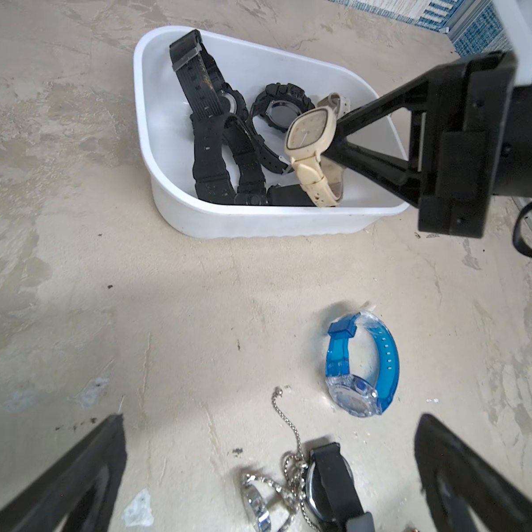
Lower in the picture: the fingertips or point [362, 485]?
point [362, 485]

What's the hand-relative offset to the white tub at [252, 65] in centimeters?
1.7 cm to the left, then 11.2 cm up, then 25.6 cm forward

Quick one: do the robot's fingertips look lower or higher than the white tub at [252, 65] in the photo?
lower

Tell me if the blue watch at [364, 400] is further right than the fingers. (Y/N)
Y

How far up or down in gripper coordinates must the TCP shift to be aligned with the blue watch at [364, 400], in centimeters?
9.3 cm down

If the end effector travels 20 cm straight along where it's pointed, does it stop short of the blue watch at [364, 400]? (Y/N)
N

